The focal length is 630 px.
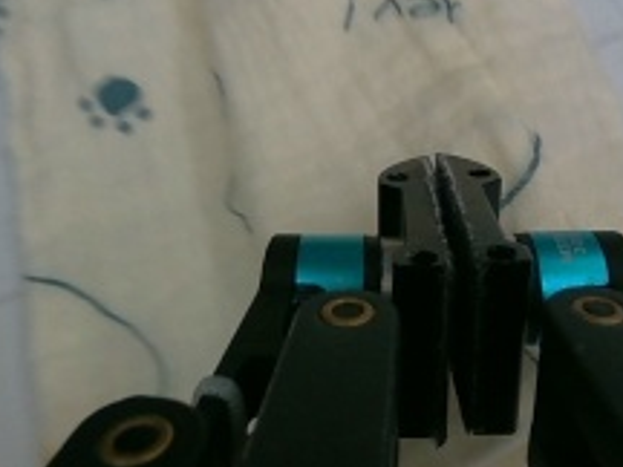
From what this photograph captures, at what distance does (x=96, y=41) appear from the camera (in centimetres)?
17.2

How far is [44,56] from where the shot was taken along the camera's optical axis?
17.3cm

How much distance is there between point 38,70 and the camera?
17.2 cm

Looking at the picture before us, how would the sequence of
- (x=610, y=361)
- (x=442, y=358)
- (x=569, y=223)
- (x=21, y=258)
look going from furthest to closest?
(x=21, y=258), (x=569, y=223), (x=442, y=358), (x=610, y=361)

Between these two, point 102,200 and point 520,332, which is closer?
point 520,332

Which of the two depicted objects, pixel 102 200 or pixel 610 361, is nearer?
pixel 610 361

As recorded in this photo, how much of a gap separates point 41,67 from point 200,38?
4.4 cm

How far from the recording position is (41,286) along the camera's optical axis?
0.481ft

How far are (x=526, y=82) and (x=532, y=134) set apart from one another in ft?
0.048

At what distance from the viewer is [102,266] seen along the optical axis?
146 millimetres

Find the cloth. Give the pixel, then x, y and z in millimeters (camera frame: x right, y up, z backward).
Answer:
[235,59], at (-19, 45, -162)

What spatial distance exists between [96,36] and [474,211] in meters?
0.128

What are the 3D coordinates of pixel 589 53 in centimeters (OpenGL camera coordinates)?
(6.8, 4.4, -14.4)

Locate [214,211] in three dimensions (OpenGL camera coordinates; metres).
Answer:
(-0.022, 0.005, -0.146)

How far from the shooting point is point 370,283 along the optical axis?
0.085 m

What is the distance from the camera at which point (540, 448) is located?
74 millimetres

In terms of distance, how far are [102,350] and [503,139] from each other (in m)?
0.099

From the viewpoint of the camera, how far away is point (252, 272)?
138 mm
